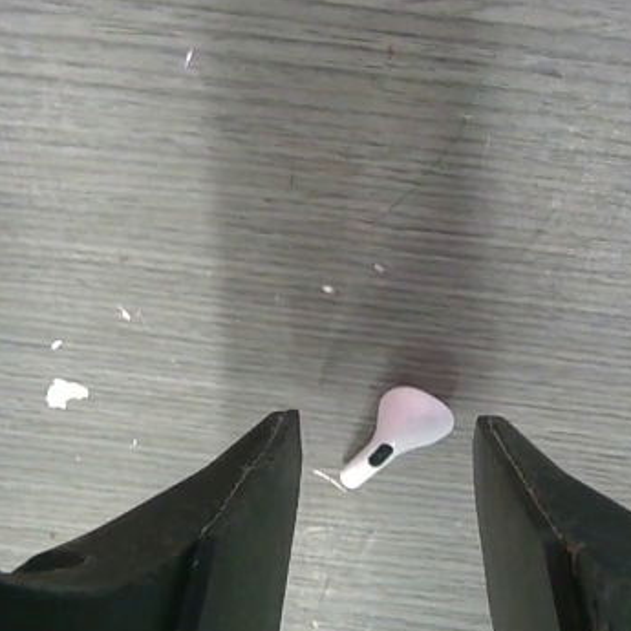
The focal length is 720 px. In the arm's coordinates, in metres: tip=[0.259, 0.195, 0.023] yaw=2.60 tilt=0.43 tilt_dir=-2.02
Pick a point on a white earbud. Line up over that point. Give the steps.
White earbud: pixel (399, 432)
Spot straight below the gripper: (388, 407)
Offset right in the picture ≈ 0.003 m
Offset up in the picture ≈ -0.007 m
Picture right, in the arm's axes = (cos(yaw), sin(yaw)) = (cos(2.60), sin(2.60)) = (-0.857, 0.516)
Picture up, in the arm's axes = (-sin(yaw), cos(yaw)) = (-0.516, -0.857)
Move = offset right × picture right + offset up × picture up = 0.003 × (-0.857, 0.516) + (-0.007) × (-0.516, -0.857) = (0.001, 0.008) m
New position = tip + move = (0.259, 0.195) + (0.001, 0.008) = (0.260, 0.203) m
Length of the move = √(0.001² + 0.008²) = 0.008 m
Lined up to begin with (within 0.02 m)? 0.008 < 0.02, so yes
